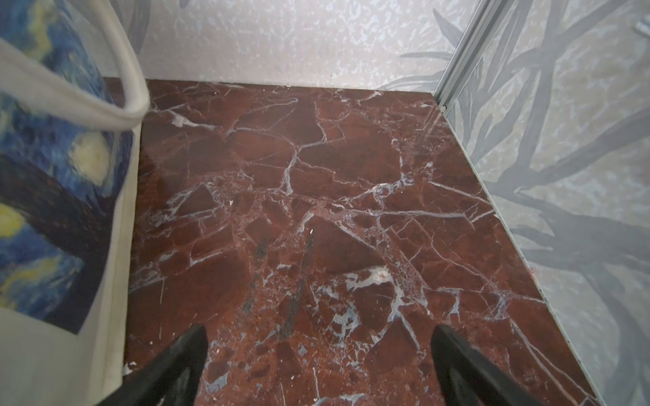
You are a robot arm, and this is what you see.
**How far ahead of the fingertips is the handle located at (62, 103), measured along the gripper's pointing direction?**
about 1.8 inches

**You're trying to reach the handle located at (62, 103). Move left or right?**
left

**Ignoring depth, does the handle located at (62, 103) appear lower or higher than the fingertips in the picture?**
higher

